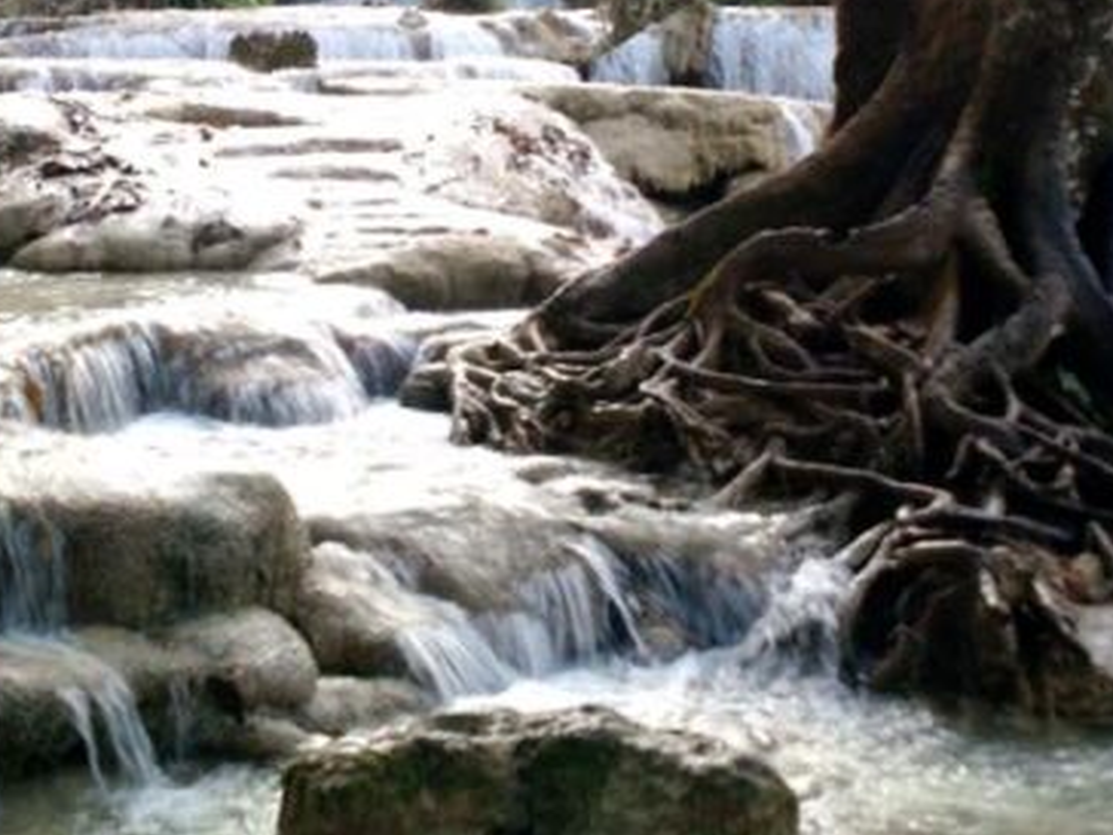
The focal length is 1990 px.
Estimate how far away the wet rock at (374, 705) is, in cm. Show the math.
Edge pixels: (307, 701), (431, 706)
True size ≈ 31.9 cm
Apparent size = sqrt((431 - 307)^2 + (706 - 701)^2) = 124 px
Distance from the camera = focal length * true size / apparent size = 1990 * 31.9 / 124 = 511.9 cm
